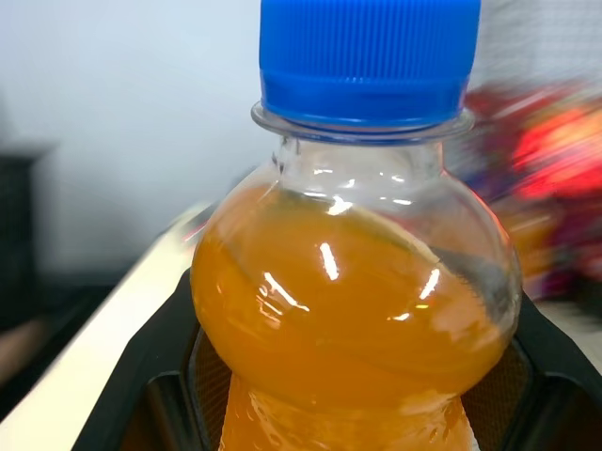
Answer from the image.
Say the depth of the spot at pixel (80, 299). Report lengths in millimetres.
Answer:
That's 811 millimetres.
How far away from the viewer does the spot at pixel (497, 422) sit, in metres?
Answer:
I'd estimate 0.07 metres.
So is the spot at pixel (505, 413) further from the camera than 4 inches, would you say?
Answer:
Nope
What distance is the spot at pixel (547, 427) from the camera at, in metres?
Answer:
The depth is 0.06 metres.
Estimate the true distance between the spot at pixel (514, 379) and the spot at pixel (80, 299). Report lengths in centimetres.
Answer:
They're about 92 centimetres apart.
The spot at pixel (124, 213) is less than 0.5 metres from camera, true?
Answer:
Nope
